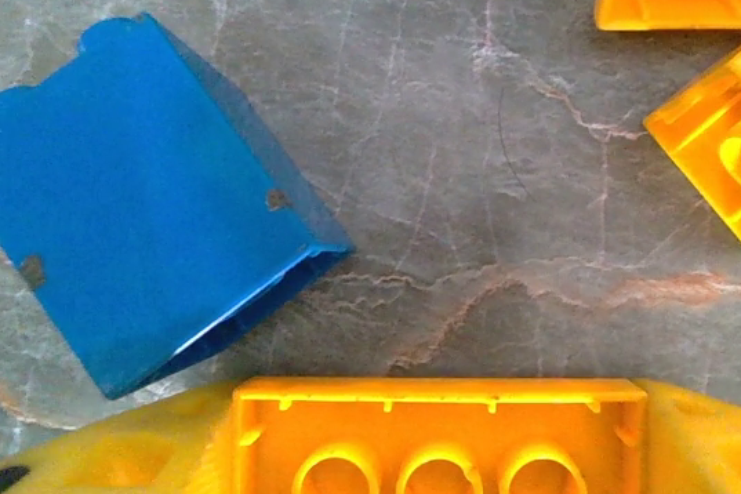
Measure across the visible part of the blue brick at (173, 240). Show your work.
Actual span ≈ 4.8 cm
Edges: (54, 73), (241, 336)
Span in pixels = √((241 − 54)² + (336 − 73)²) = 323 px
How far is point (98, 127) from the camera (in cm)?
6.7
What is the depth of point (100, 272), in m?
0.066
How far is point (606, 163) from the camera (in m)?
0.099
